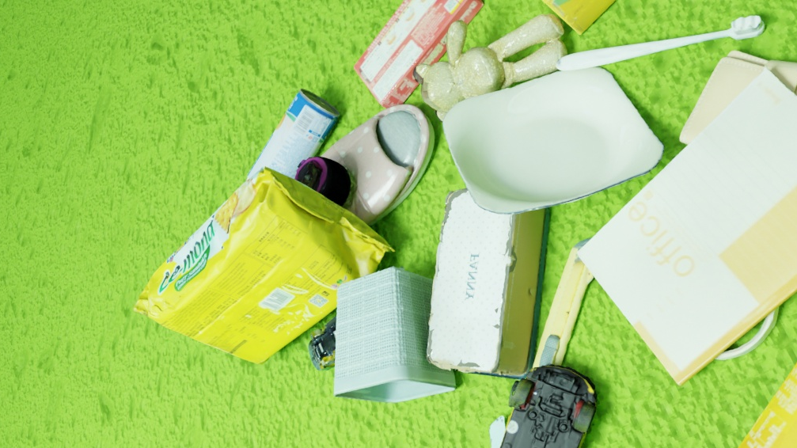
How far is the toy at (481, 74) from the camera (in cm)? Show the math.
Edge pixels: (419, 85), (562, 23)
Physical size ~ 15.0 cm
Size in the image = sqrt((562 - 419)**2 + (85 - 23)**2) = 156 px
Focal length ~ 730 px
Depth = focal length * physical size / size in the image = 730 * 15.0 / 156 = 70.2 cm
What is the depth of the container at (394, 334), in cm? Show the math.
Edge pixels: (394, 267), (394, 401)
Physical size ~ 12.9 cm
Size in the image = 401 - 267 = 134 px
Depth = focal length * physical size / size in the image = 730 * 12.9 / 134 = 70.3 cm
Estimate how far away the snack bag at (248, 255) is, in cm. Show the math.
Edge pixels: (196, 340), (333, 203)
Physical size ~ 20.0 cm
Size in the image = sqrt((333 - 196)**2 + (340 - 203)**2) = 194 px
Depth = focal length * physical size / size in the image = 730 * 20.0 / 194 = 75.3 cm
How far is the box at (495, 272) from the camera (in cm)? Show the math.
Edge pixels: (467, 191), (442, 369)
Physical size ~ 16.4 cm
Size in the image = sqrt((467 - 442)**2 + (369 - 191)**2) = 180 px
Depth = focal length * physical size / size in the image = 730 * 16.4 / 180 = 66.5 cm
